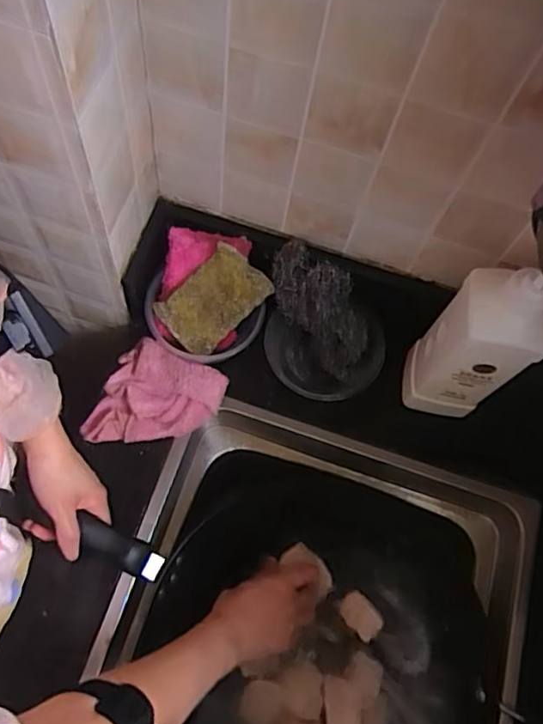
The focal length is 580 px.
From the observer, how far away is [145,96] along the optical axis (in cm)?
52.6

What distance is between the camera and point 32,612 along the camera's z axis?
58.4cm

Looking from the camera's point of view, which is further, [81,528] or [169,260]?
[169,260]

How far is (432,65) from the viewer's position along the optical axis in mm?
426

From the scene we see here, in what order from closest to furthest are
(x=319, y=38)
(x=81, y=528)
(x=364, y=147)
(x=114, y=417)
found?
(x=319, y=38) → (x=364, y=147) → (x=81, y=528) → (x=114, y=417)

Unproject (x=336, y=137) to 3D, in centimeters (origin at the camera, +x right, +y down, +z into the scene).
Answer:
(5.7, -19.9, 51.7)

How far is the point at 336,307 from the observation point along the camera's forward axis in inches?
25.38

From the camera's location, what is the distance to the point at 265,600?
613 millimetres

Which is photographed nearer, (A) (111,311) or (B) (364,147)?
(B) (364,147)

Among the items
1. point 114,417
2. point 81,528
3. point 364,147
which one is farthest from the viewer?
point 114,417

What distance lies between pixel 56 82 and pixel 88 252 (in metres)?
0.22

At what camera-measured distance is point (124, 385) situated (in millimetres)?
664

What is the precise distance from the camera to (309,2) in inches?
16.13

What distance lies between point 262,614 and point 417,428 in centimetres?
31.3

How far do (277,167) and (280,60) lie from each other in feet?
0.40

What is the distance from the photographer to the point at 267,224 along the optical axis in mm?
655

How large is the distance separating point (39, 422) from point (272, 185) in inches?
12.87

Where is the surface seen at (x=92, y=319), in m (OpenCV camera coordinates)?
(-0.231, -0.056, 0.739)

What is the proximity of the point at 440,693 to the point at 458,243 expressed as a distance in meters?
0.48

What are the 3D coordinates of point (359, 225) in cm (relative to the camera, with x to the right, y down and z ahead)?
(9.1, -14.3, 60.9)

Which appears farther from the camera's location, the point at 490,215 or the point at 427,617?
the point at 427,617

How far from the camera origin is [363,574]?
2.277 ft

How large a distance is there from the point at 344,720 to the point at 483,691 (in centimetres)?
14.9
